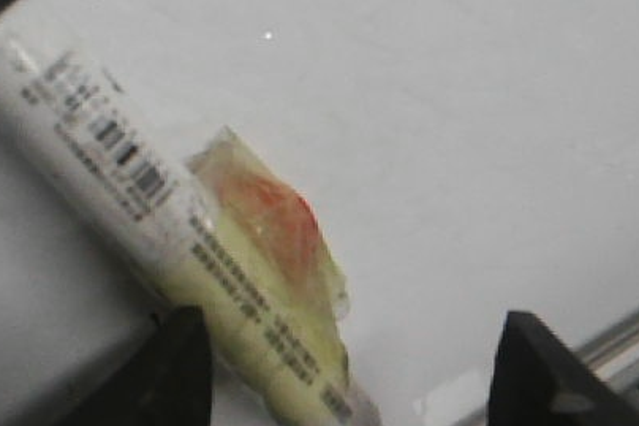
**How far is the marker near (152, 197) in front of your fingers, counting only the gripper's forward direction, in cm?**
0.6

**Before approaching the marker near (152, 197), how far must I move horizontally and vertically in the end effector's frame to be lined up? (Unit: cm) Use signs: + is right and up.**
(-2.9, 2.5)

